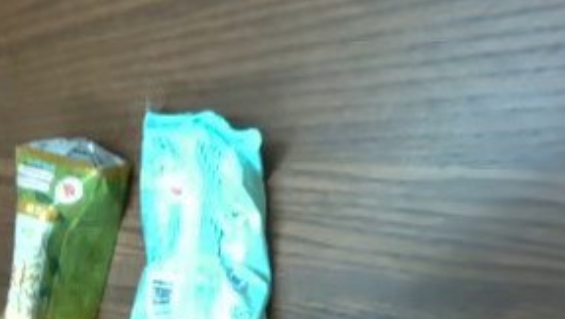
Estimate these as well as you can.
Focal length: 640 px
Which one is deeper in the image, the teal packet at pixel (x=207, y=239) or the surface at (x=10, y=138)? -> surface at (x=10, y=138)
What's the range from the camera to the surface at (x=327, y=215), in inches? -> 13.1
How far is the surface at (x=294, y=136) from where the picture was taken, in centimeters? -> 33.8
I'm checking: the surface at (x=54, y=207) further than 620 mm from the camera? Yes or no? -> no
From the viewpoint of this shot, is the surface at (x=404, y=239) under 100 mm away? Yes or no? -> no
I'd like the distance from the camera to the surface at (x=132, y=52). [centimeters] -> 37.0
